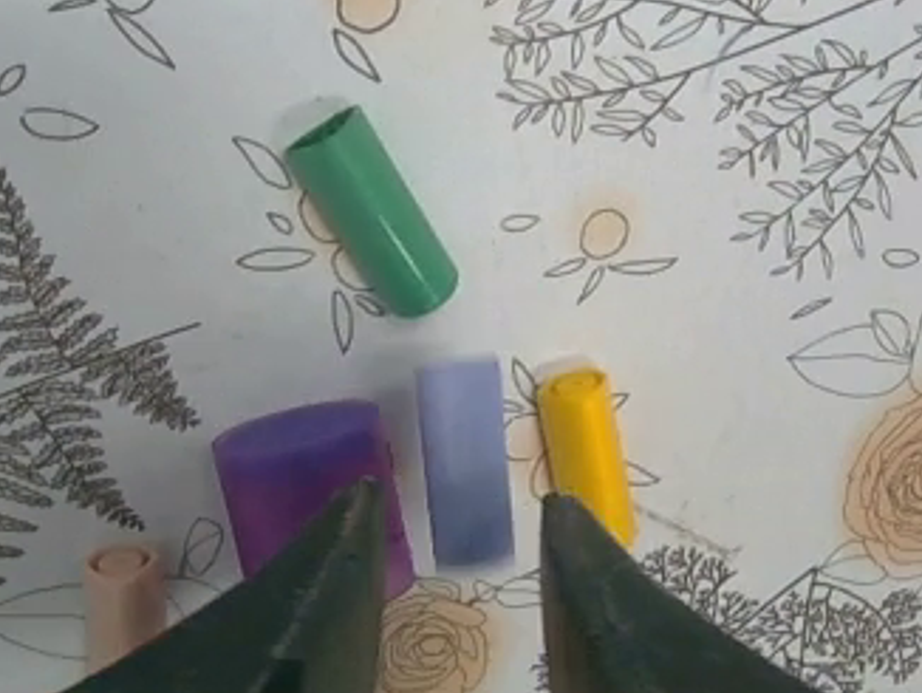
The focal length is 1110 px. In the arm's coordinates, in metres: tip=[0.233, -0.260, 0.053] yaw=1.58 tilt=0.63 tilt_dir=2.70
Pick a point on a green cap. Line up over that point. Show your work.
Green cap: at (337, 159)
Going straight down, the gripper lands at: (398, 430)
Error right in the image ~ -0.011 m
Error up in the image ~ 0.045 m
Image right, in the arm's axes = (cos(yaw), sin(yaw)) = (cos(1.58), sin(1.58)) = (-0.009, 1.000)
Image up, in the arm's axes = (-sin(yaw), cos(yaw)) = (-1.000, -0.009)
Move = error right * image right + error up * image up = -0.011 * (-0.009, 1.000) + 0.045 * (-1.000, -0.009) = (-0.045, -0.011) m
Target = tip + move = (0.233, -0.260) + (-0.045, -0.011) = (0.188, -0.271) m
Distance to move = sqrt((-0.045)**2 + (-0.011)**2) = 0.046 m
Lined up before moving (within 0.02 m)? 0.046 >= 0.02, so no
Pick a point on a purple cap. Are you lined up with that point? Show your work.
Purple cap: at (287, 459)
Going straight down, the gripper lands at: (398, 430)
Error right in the image ~ -0.020 m
Error up in the image ~ 0.002 m
Image right, in the arm's axes = (cos(yaw), sin(yaw)) = (cos(1.58), sin(1.58)) = (-0.009, 1.000)
Image up, in the arm's axes = (-sin(yaw), cos(yaw)) = (-1.000, -0.009)
Move = error right * image right + error up * image up = -0.020 * (-0.009, 1.000) + 0.002 * (-1.000, -0.009) = (-0.002, -0.020) m
Target = tip + move = (0.233, -0.260) + (-0.002, -0.020) = (0.231, -0.280) m
Distance to move = sqrt((-0.002)**2 + (-0.020)**2) = 0.02010 m
Lined up (within 0.02 m)? 0.02010 >= 0.02, so no
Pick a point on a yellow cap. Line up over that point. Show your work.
Yellow cap: at (578, 408)
Going straight down, the gripper lands at: (398, 430)
Error right in the image ~ 0.028 m
Error up in the image ~ 0.004 m
Image right, in the arm's axes = (cos(yaw), sin(yaw)) = (cos(1.58), sin(1.58)) = (-0.009, 1.000)
Image up, in the arm's axes = (-sin(yaw), cos(yaw)) = (-1.000, -0.009)
Move = error right * image right + error up * image up = 0.028 * (-0.009, 1.000) + 0.004 * (-1.000, -0.009) = (-0.004, 0.028) m
Target = tip + move = (0.233, -0.260) + (-0.004, 0.028) = (0.229, -0.232) m
Distance to move = sqrt((-0.004)**2 + 0.028**2) = 0.028 m
Lined up before moving (within 0.02 m)? 0.028 >= 0.02, so no
